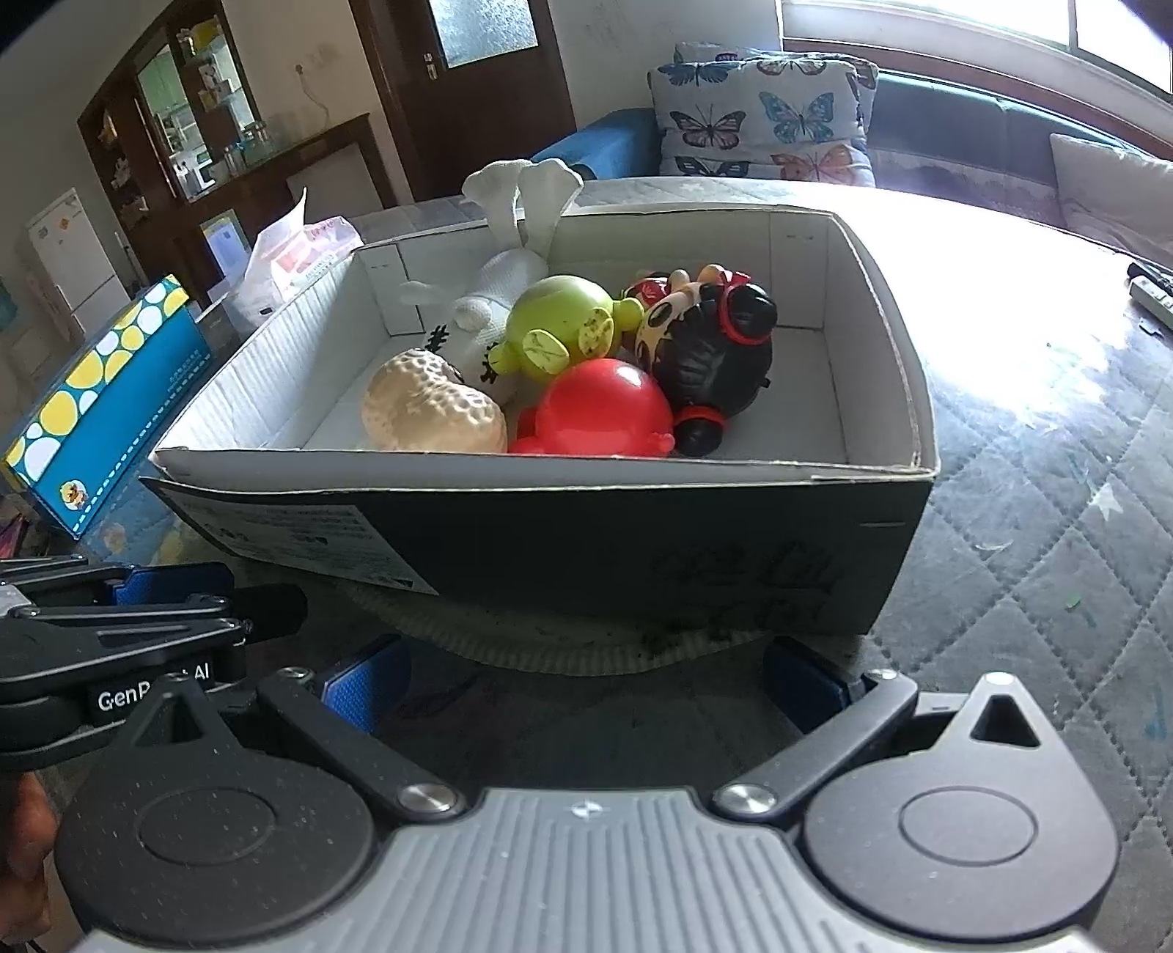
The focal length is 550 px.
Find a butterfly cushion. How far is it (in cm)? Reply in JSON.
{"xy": [784, 117], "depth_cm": 111.1}
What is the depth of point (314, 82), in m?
1.69
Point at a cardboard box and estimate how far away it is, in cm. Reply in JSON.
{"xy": [788, 531], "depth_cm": 12.1}
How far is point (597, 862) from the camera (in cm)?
4.7
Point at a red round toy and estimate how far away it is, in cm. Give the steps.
Position in the image: (605, 408)
Opposite edges: (537, 406), (670, 408)
Apparent span = √((670 - 537)² + (408 - 406)²) = 133 px
Physical span ≈ 4.5 cm
Depth = focal length × physical span / apparent span = 550 × 4.5 / 133 = 18.6 cm
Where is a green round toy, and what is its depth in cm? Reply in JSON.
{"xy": [564, 322], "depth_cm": 20.0}
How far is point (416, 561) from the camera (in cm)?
16.3
